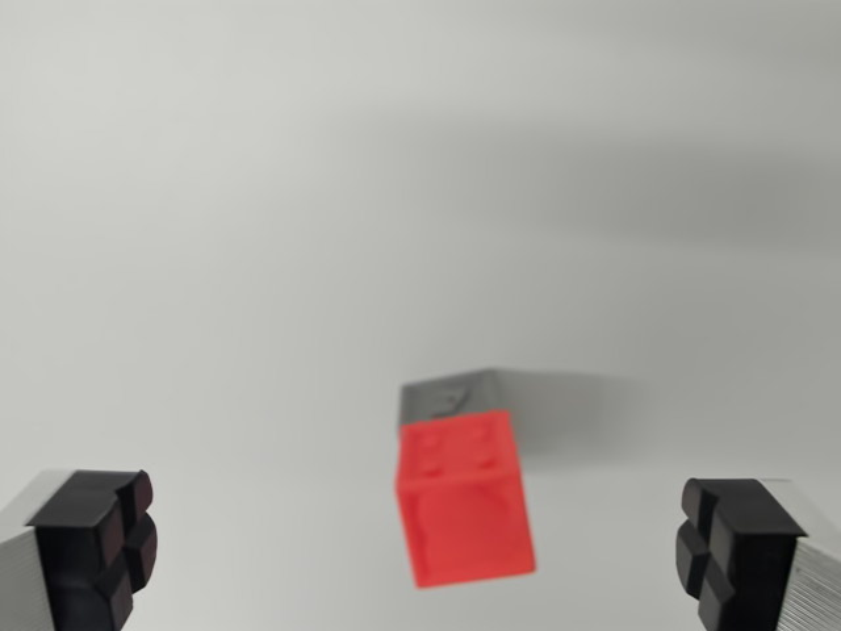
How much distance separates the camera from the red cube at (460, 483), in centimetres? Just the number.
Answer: 27.9
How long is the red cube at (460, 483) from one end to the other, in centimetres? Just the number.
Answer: 7.4
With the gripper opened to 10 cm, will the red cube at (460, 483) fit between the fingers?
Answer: Yes
